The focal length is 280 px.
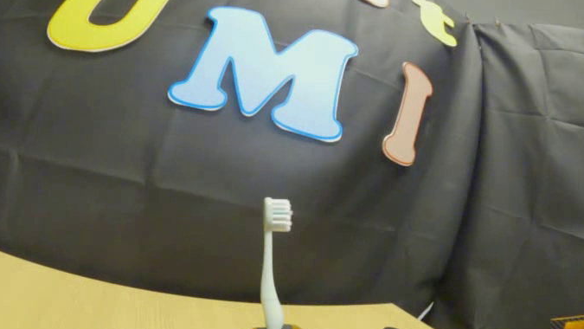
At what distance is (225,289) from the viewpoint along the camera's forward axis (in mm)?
593

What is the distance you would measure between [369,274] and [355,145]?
43.9 cm

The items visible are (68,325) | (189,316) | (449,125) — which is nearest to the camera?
(68,325)

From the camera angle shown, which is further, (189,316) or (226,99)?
(226,99)

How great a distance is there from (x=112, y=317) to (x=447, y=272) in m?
1.078

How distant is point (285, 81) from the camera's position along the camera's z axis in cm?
65.9

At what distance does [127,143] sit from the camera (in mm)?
516

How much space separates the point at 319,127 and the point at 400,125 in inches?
10.85

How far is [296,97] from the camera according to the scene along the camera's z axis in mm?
668

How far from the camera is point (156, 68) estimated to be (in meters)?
0.539

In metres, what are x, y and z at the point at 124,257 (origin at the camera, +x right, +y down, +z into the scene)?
(-0.375, 0.223, 0.500)

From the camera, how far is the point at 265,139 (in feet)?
2.090

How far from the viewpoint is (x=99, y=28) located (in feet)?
1.564

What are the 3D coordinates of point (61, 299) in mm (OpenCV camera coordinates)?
(-360, 222, 267)

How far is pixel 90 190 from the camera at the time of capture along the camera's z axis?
478 millimetres

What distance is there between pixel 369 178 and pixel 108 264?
710mm

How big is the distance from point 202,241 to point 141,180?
0.207 meters

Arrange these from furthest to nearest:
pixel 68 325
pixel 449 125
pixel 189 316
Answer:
pixel 449 125 → pixel 189 316 → pixel 68 325

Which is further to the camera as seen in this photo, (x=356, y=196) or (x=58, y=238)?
(x=356, y=196)

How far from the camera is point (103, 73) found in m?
0.489

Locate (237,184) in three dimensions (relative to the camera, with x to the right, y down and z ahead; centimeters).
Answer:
(-12.2, 5.0, 61.0)

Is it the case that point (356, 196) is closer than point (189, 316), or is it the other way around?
point (189, 316)

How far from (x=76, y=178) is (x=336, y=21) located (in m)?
0.825
